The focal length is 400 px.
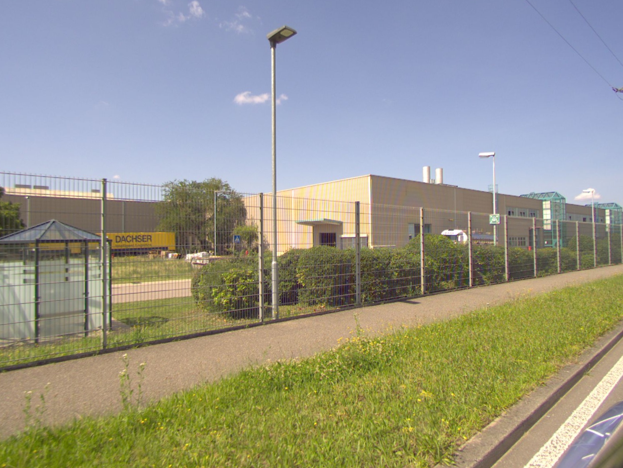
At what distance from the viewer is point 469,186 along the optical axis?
2607 inches

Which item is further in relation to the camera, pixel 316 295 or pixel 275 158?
pixel 316 295

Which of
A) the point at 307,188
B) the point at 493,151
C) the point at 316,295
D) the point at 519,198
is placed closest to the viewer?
the point at 316,295

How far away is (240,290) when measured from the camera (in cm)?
884

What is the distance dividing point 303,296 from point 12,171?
24.9ft

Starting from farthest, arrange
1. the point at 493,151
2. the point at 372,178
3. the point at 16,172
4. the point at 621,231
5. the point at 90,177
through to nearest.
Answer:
the point at 372,178
the point at 493,151
the point at 621,231
the point at 90,177
the point at 16,172

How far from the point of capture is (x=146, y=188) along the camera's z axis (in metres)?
5.22

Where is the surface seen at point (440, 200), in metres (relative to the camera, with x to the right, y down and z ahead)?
(18.97, -4.78, 60.69)

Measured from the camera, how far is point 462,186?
6471cm

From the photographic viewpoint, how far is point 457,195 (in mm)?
63886

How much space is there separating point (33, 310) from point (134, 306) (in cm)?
569

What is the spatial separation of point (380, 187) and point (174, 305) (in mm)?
40372

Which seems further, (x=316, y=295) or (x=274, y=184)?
(x=316, y=295)

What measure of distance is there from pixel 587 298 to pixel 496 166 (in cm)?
1969

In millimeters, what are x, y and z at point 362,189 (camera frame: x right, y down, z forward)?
(6379, -5462, 51086)

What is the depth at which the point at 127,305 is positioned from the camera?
14.5 m

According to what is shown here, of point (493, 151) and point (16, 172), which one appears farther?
point (493, 151)

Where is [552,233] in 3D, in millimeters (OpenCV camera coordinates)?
(9232, -12, 16210)

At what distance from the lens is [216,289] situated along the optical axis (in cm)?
890

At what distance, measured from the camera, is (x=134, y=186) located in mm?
5060

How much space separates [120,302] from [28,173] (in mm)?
12452

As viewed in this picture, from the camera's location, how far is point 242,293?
29.6ft

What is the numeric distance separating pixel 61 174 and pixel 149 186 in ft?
3.46
